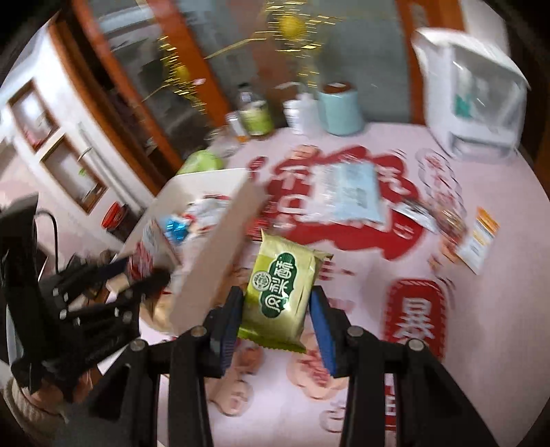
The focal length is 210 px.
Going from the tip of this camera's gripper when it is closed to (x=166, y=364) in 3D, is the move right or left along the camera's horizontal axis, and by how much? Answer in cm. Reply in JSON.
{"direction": "left", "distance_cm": 4.5}

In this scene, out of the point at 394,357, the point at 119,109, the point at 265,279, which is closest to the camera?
the point at 394,357

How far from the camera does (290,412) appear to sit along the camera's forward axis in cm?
19.7

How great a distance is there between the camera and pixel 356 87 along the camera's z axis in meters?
0.462

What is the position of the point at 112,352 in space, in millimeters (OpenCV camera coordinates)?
(-99, 71, 84)

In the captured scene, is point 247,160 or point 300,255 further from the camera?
point 247,160

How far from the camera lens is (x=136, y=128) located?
1.009m

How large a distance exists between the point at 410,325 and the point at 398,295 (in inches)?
1.80

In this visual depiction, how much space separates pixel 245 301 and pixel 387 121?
26.30 inches

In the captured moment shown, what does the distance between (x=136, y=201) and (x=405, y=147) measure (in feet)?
5.582

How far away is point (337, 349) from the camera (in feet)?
0.233

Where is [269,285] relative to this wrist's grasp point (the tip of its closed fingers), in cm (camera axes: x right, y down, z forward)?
(-0.5, -0.9, -1.3)

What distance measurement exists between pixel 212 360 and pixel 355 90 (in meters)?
0.573

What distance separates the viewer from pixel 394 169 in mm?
374

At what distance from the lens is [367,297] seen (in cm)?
25.8

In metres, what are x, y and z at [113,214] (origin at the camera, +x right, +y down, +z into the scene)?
(-1.081, -0.152, 1.088)

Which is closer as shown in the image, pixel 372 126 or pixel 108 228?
pixel 372 126

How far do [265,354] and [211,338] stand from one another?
0.708 ft

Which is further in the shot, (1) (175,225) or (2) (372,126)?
(2) (372,126)

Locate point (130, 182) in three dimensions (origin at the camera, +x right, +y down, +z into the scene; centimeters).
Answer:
(-106.6, -39.7, 123.5)

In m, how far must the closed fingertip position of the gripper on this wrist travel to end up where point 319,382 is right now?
0.175

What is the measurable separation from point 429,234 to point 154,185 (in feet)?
4.649

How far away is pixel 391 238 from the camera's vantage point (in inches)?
11.60

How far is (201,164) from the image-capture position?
0.550 meters

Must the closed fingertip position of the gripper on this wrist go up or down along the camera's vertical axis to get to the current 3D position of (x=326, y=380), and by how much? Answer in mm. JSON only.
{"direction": "down", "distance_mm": 141}

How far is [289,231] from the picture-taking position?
0.367 m

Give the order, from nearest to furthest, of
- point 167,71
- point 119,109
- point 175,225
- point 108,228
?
1. point 175,225
2. point 167,71
3. point 119,109
4. point 108,228
